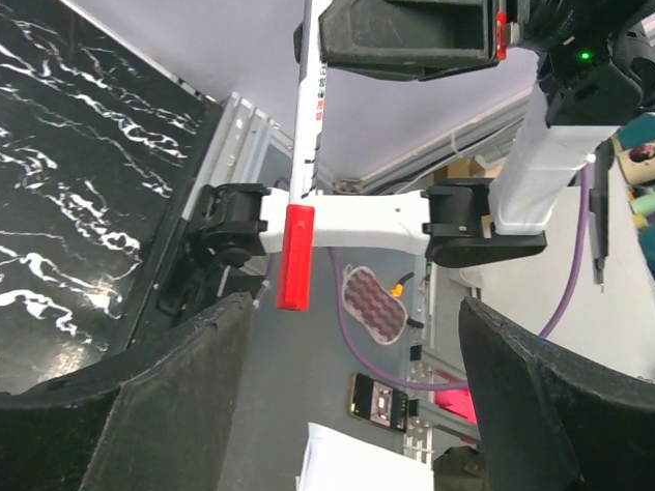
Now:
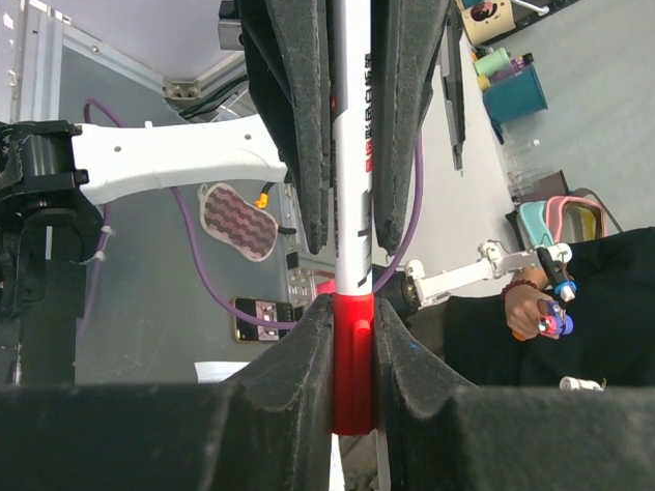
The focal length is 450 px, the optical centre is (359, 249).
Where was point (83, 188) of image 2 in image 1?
[261, 234]
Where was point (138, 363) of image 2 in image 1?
[262, 405]
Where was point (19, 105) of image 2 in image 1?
[230, 179]
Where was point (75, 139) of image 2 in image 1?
[265, 198]
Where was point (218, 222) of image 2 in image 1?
[355, 299]
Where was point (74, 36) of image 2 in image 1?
[278, 137]
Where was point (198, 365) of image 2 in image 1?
[311, 425]
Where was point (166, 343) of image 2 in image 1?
[288, 395]
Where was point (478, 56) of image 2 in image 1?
[634, 195]
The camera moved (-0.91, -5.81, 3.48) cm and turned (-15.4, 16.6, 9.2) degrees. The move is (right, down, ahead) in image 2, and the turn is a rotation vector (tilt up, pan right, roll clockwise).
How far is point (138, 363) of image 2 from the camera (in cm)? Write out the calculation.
Same point in image 1: (262, 405)
Lens distortion: small
Without the rotation = (262, 405) rotated by (15.4, -16.6, -9.2) degrees = (142, 311)
Parallax in y = 311 - 363 = -52 px
Pixels from centre = 311 - 249 = 62 px
Depth = (focal length * move down - pixels from centre * move ahead) / parallax = (450 * (-5.81) - 62 * 3.48) / (-52) = (-2614.5 - 215.76) / (-52) = -2830.26 / (-52) = 54.4 cm
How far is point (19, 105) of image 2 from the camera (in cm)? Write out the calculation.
Same point in image 1: (230, 179)
Lens distortion: too large to triangulate
Depth by eye: about 52.1 cm
